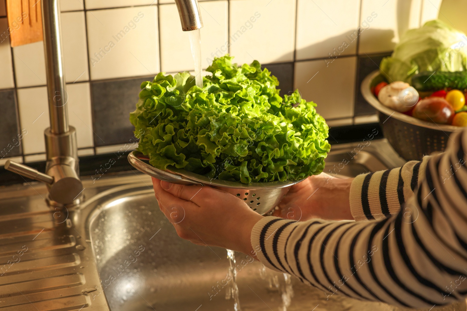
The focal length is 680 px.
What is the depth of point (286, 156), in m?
0.856
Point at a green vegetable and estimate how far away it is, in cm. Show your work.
Location: (229, 126)
Opposite edges: (132, 112), (327, 142)
Apparent size = √((327 − 132)² + (142 − 112)²) = 197 px
Real size ≈ 24.9 cm
Depth = focal length × real size / apparent size = 680 × 24.9 / 197 = 85.9 cm
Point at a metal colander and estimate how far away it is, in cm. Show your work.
Location: (244, 191)
Opposite edges: (128, 159), (282, 197)
Apparent size = √((282 − 128)² + (197 − 159)²) = 159 px
Real size ≈ 19.9 cm
Depth = focal length × real size / apparent size = 680 × 19.9 / 159 = 85.1 cm
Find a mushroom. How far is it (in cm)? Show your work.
Location: (396, 97)
Opposite edges: (379, 93), (416, 100)
Apparent size = √((416 − 379)² + (100 − 93)²) = 38 px
Real size ≈ 6.3 cm
Depth = focal length × real size / apparent size = 680 × 6.3 / 38 = 112.7 cm
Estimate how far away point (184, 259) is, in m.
1.114
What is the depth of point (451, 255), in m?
0.661
